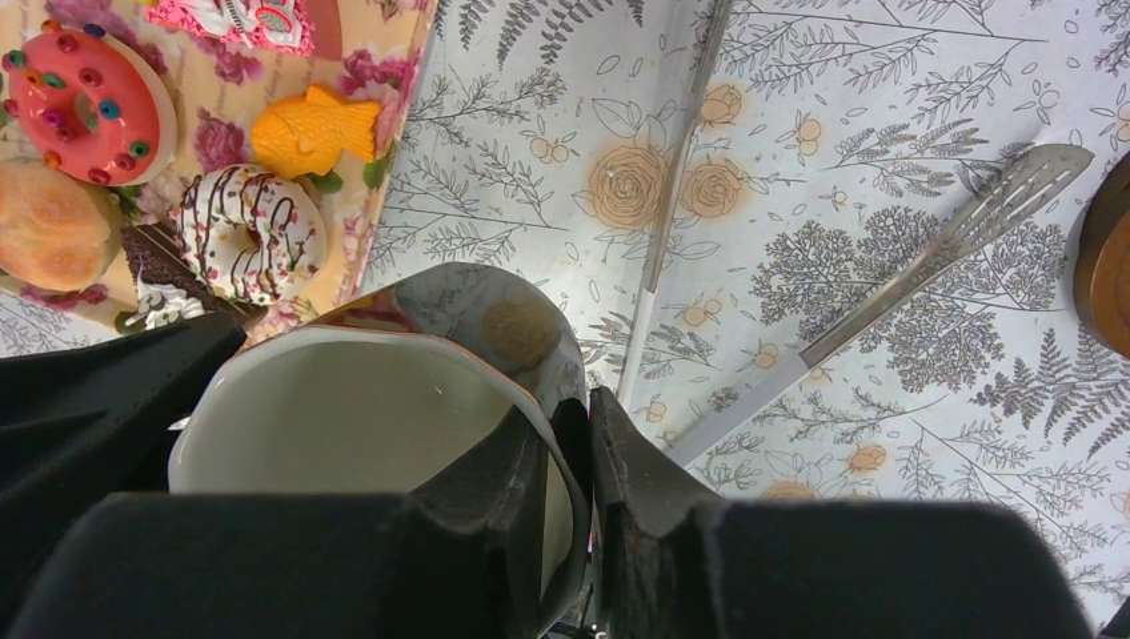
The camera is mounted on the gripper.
Q1. Seen from the camera, does reaching the red donut at (83, 100) from its right put the hand between the metal spatula at (933, 260) and the red donut at (83, 100)?
[A] no
[B] yes
A1. B

Q2. If the robot visits the long metal utensil at (673, 175) first and then the chocolate-striped donut at (255, 233), which way does it travel between them, right or left?
[A] right
[B] left
A2. B

Q3. If the long metal utensil at (673, 175) were exchanged with the red donut at (83, 100), would the long metal utensil at (673, 175) have to travel rightward in the camera's view?
[A] yes
[B] no
A3. B

Q4. Were the orange fish at (313, 131) exchanged with an item placed at the very middle of the picture, in which direction, right or left, would the orange fish at (313, 131) be carried?
[A] right
[B] left
A4. A

Q5. Turn this picture upside down. Is the metal spatula at (933, 260) then on the right or left of the chocolate-striped donut at (255, 233)?
[A] left
[B] right
A5. A

Q6. If you crop this photo from the bottom edge upward, is the red donut at (83, 100) the last of the two to be cut away, compared with the chocolate-striped donut at (255, 233)?
[A] no
[B] yes
A6. B

